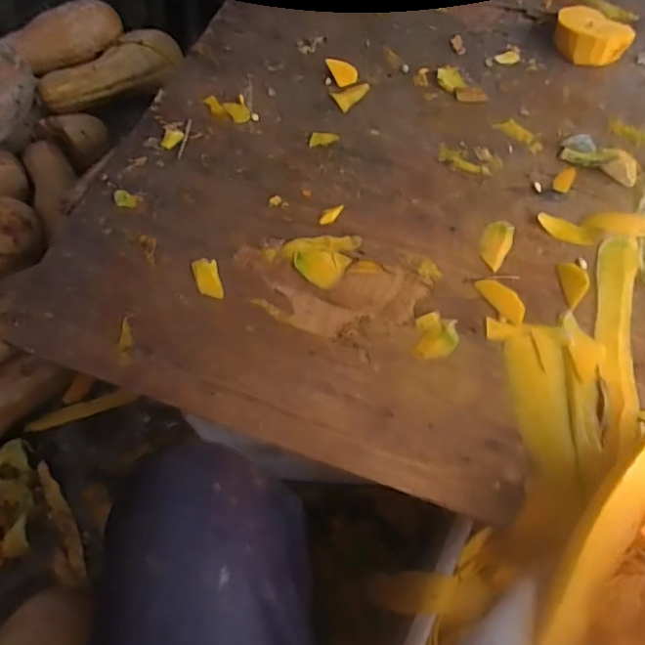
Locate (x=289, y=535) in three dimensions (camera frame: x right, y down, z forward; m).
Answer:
(-0.022, 0.140, 0.362)

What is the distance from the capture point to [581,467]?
0.426 meters

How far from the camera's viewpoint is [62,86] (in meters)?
0.987

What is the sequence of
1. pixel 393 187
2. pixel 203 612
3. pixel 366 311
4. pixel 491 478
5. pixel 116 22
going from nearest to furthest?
pixel 203 612 < pixel 491 478 < pixel 366 311 < pixel 393 187 < pixel 116 22

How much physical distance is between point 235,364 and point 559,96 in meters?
0.470

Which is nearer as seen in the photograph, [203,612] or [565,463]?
[203,612]

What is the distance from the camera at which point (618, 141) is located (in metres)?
0.580

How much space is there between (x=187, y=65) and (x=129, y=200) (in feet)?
0.708

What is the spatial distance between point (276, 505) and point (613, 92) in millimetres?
579

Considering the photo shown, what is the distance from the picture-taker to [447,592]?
1.522 feet

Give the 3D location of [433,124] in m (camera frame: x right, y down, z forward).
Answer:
(0.122, -0.217, 0.601)

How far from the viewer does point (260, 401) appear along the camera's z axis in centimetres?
46.5

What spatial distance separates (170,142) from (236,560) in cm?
46.2

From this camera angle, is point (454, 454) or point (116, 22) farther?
point (116, 22)

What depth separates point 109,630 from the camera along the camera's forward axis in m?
0.304

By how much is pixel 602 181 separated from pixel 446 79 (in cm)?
21.0

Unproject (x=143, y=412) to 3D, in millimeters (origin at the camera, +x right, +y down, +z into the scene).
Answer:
(-278, 140, 848)

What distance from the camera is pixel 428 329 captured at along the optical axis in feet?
1.594

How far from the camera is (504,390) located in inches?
18.01

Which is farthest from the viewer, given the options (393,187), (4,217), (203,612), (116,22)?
(116,22)

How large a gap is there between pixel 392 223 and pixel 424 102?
6.95 inches

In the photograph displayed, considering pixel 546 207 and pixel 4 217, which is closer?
pixel 546 207

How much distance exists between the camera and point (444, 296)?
49.9cm
